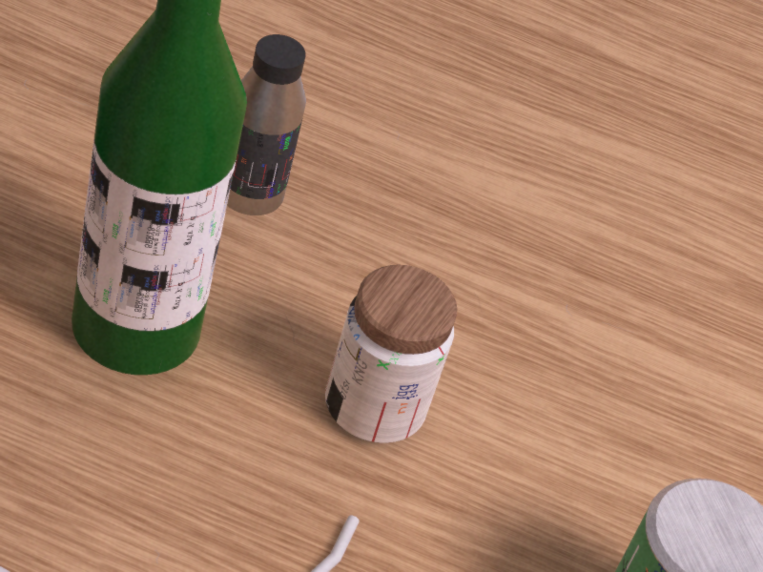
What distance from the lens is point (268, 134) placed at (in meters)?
1.15

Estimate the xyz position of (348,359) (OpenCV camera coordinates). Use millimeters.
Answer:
(-18, 41, 1065)

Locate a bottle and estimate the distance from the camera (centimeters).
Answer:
[269,126], 114.9 centimeters

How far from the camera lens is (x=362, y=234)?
1.21 meters

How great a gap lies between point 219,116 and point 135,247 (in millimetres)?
97

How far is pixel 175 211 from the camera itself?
1004 millimetres

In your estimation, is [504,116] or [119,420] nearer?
[119,420]

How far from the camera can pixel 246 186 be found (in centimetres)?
118.7

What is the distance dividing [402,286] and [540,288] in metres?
0.18

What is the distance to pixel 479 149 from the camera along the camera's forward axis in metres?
1.29

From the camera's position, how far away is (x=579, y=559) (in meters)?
1.08

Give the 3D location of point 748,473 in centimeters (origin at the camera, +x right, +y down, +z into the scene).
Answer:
(22.0, 11.2, 114.5)

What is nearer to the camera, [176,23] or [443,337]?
[176,23]

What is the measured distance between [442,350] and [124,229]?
187 millimetres

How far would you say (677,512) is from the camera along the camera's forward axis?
97.2 cm

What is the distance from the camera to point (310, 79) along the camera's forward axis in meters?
1.30

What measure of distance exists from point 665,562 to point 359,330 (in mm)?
216
